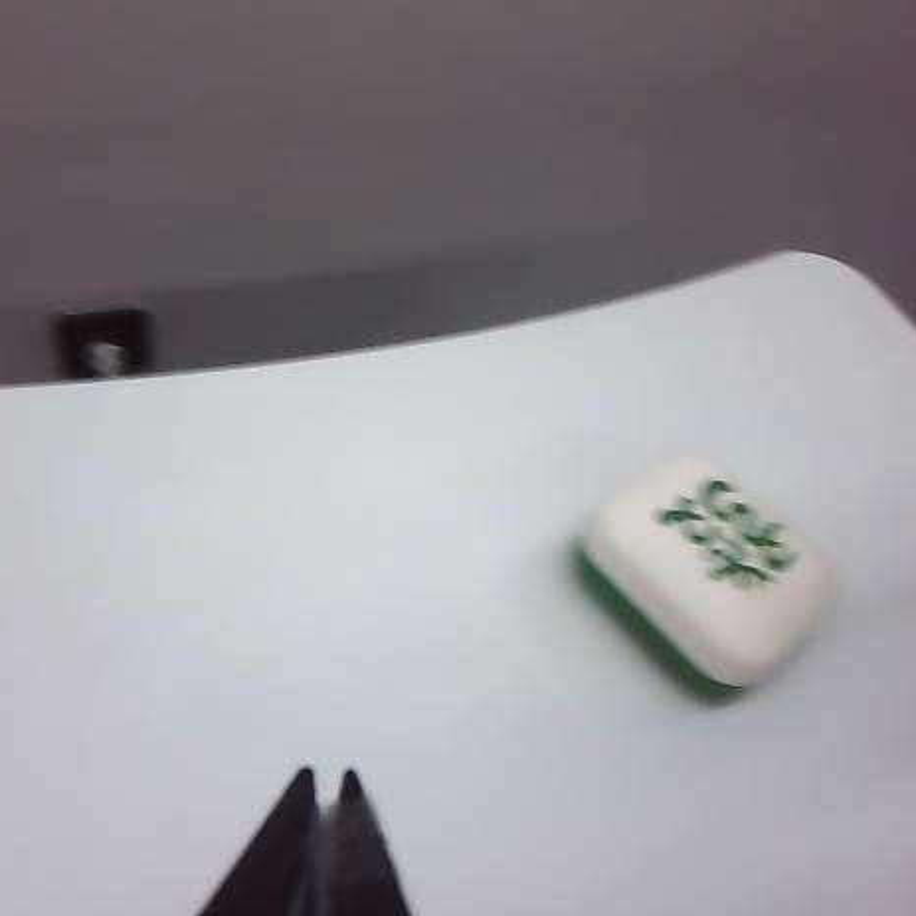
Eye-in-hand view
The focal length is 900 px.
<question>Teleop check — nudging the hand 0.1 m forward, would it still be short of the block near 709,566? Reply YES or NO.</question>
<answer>YES.</answer>
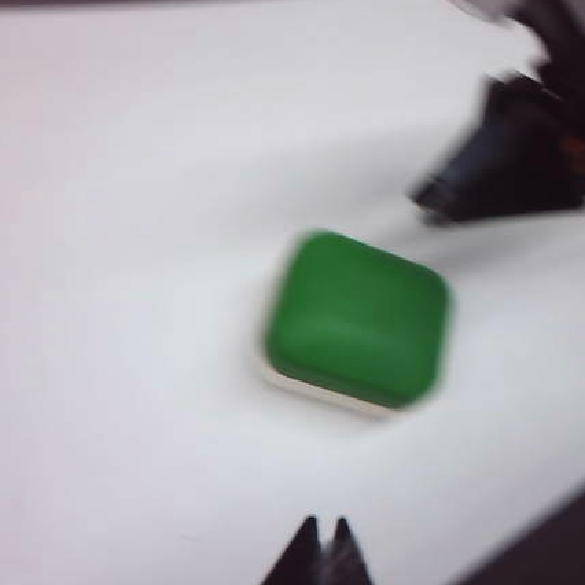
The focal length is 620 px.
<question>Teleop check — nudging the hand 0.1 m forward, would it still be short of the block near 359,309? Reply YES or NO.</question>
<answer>YES.</answer>
